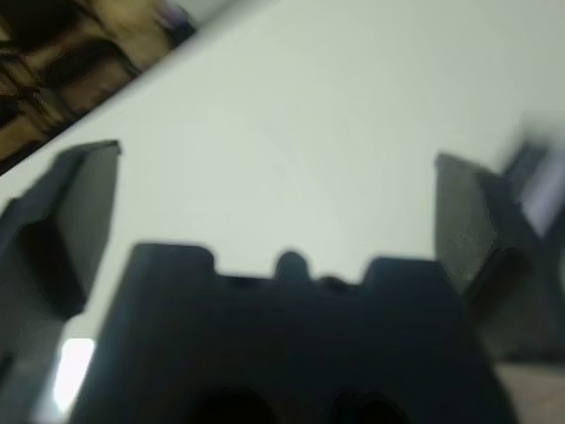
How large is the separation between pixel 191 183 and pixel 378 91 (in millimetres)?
216

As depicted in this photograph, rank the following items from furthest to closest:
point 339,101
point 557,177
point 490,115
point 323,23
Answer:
1. point 323,23
2. point 339,101
3. point 490,115
4. point 557,177

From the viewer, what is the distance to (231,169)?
36.2 centimetres

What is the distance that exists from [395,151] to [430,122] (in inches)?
1.75

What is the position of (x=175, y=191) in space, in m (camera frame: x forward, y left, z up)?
(0.367, 0.111, 0.021)

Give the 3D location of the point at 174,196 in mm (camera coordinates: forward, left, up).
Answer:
(363, 111, 16)

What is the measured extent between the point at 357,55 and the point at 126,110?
1.151 feet

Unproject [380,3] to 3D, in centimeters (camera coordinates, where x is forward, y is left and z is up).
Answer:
(50.4, -14.1, 30.1)

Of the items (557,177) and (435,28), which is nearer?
(557,177)

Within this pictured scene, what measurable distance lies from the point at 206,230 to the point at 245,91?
223 mm

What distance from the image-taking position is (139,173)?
40.9 cm

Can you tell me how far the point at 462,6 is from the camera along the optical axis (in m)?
0.428

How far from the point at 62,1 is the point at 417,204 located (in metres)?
2.480

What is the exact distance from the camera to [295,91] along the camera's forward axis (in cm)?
42.1

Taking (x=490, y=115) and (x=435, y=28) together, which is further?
(x=435, y=28)

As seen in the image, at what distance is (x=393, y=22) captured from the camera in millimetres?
456

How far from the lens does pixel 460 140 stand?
0.980 ft

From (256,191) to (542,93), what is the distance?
25.7 cm

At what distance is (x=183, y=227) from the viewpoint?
33.0 centimetres

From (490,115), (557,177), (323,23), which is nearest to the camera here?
(557,177)

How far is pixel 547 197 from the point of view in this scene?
22.8 centimetres

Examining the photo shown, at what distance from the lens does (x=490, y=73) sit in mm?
337

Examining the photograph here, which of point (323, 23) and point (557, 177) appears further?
point (323, 23)
